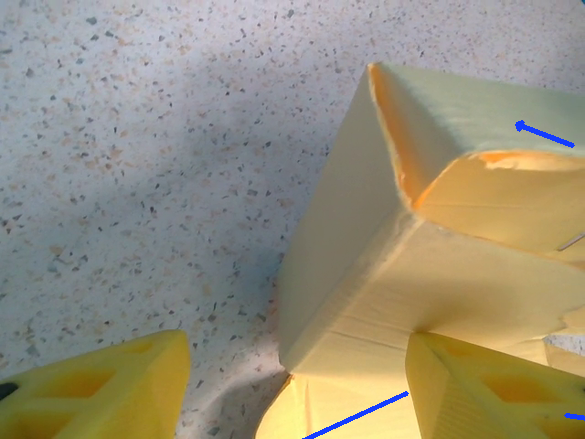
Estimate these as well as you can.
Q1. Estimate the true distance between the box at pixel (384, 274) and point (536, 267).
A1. 3.5 centimetres

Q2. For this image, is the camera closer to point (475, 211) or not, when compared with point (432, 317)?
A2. yes

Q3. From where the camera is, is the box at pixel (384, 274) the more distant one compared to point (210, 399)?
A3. no

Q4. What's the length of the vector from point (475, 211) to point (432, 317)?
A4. 3.8 centimetres

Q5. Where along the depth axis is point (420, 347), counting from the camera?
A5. 8.5 centimetres

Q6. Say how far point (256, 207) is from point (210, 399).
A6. 8.1 centimetres

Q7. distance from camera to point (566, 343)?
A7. 22.4 centimetres

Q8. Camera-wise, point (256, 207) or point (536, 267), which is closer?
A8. point (536, 267)

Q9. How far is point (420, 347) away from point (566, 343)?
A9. 20.6 centimetres

